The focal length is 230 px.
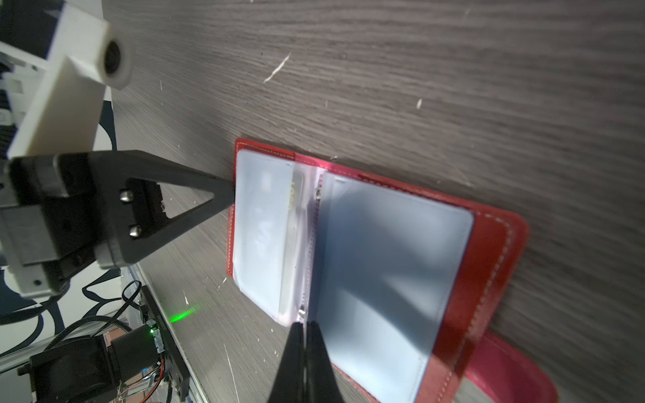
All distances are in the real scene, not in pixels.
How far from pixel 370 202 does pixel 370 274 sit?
0.031 metres

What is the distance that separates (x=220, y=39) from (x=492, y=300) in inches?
7.86

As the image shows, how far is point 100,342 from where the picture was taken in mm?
337

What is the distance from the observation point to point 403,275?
92 millimetres

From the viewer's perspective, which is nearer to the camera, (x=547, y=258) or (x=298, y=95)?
(x=547, y=258)

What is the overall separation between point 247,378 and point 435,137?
0.246m

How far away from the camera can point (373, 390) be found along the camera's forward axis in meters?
0.109

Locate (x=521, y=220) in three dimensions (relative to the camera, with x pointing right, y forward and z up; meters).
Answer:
(0.065, 0.070, -0.005)

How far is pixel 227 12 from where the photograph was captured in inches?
5.73

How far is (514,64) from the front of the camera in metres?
0.065

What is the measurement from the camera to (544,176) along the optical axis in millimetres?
65

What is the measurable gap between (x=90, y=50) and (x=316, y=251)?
0.494 ft

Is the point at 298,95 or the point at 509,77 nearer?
the point at 509,77

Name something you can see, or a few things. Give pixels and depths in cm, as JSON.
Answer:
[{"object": "pale card", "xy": [291, 209], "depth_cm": 12.6}]

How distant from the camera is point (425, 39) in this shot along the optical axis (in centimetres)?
7.8

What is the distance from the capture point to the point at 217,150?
7.15 inches

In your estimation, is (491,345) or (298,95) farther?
(298,95)

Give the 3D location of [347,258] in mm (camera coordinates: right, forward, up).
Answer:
(16, 107, -25)
